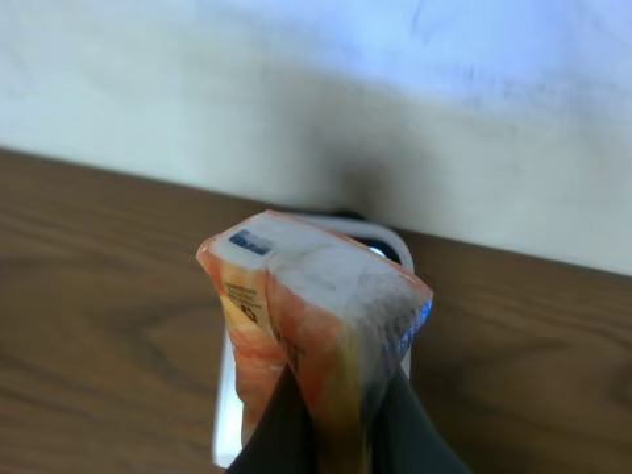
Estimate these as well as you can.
Estimate the camera's range to the spot at pixel <107, 198>. 30cm
If you stretched a string from the spot at pixel <360, 134> straight to the spot at pixel <48, 129>, how long would it be? 20cm
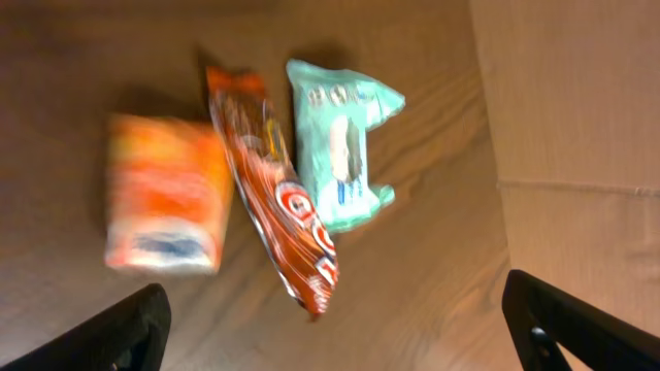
Estimate the camera's range to the spot at pixel <269, 69>. 24cm
If you stretched a string from the spot at pixel <596, 214> straight to the spot at pixel <640, 257>, how long would it be? 6cm
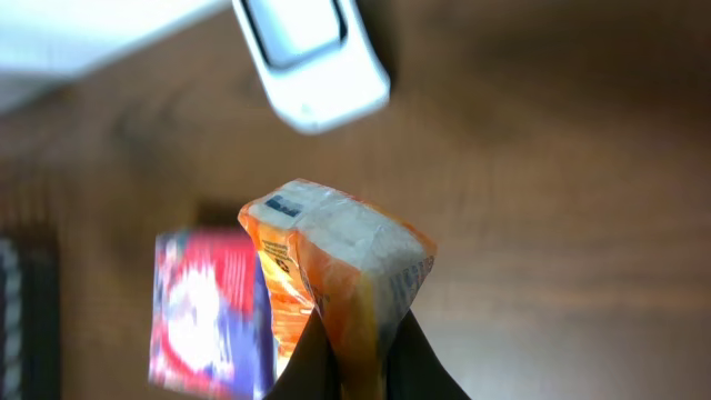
Estimate the camera's range to the spot at pixel <508, 180>. 27cm
If you stretched a string from the spot at pixel <508, 180> straight to the spot at pixel <309, 127>, how long would it be? 18cm
